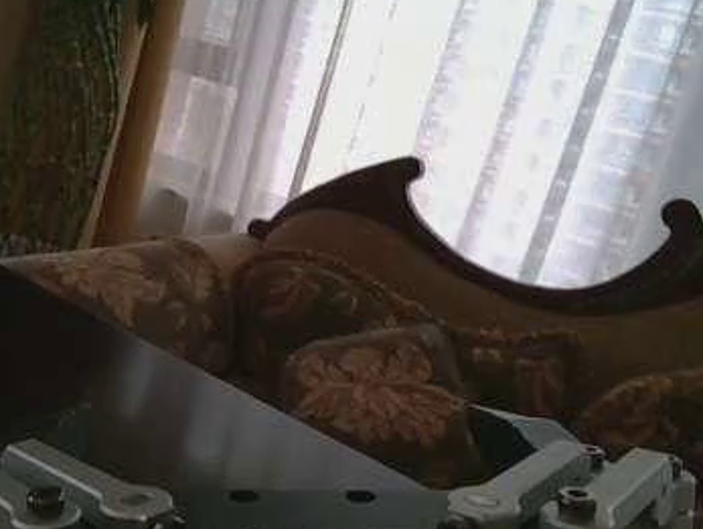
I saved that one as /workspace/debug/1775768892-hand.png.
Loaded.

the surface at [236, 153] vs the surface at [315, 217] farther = The surface at [236, 153].
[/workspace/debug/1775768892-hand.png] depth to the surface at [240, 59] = 2.59 meters.
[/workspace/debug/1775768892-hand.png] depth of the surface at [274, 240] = 1.86 meters.
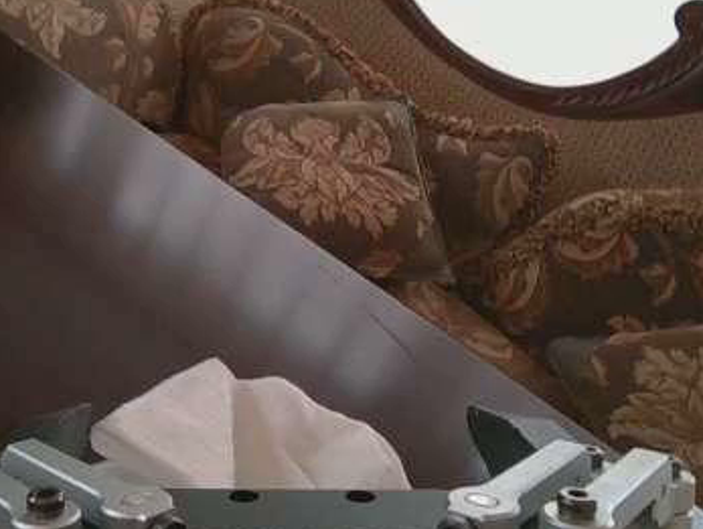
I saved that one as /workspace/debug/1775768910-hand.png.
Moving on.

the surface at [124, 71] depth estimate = 1.28 meters.
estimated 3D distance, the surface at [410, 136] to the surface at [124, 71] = 0.49 meters.
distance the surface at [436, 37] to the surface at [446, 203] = 0.38 meters.
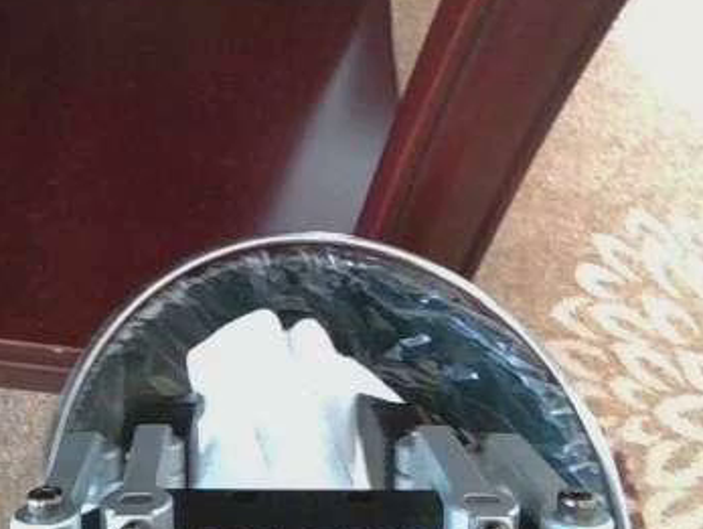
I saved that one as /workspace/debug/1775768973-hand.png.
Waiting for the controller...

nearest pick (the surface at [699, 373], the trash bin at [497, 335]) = The trash bin at [497, 335].
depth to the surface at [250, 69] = 0.66 meters.
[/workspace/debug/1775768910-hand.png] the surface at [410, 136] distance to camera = 1.33 meters.
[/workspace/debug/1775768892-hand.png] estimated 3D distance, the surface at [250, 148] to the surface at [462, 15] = 0.79 meters.
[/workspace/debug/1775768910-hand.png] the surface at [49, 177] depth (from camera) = 0.34 meters.
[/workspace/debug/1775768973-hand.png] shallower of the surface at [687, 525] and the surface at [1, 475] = The surface at [1, 475].
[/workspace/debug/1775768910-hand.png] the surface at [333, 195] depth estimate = 1.19 meters.
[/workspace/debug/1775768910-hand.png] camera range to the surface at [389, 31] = 1.53 meters.
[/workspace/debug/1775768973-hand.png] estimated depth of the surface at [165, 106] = 0.61 meters.
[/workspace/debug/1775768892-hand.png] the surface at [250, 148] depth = 2.60 meters.
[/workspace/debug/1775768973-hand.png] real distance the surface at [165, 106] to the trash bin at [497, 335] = 0.36 meters.
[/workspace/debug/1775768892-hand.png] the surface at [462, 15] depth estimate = 2.27 meters.
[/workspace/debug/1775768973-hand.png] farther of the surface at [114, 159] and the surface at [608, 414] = The surface at [608, 414].
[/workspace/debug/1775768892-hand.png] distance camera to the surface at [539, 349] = 1.51 meters.
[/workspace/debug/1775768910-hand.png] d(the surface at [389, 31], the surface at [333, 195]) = 0.50 meters.
